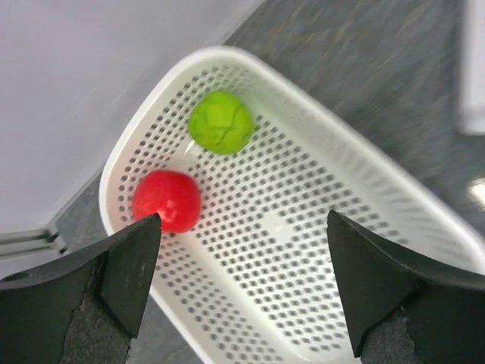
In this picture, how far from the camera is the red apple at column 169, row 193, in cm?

About 31.3 centimeters from the camera.

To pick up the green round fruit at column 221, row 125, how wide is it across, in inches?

Around 2.5 inches across.

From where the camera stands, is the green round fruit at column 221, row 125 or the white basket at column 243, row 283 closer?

The green round fruit is closer to the camera.

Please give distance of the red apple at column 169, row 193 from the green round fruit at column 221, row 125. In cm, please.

~9.0 centimeters

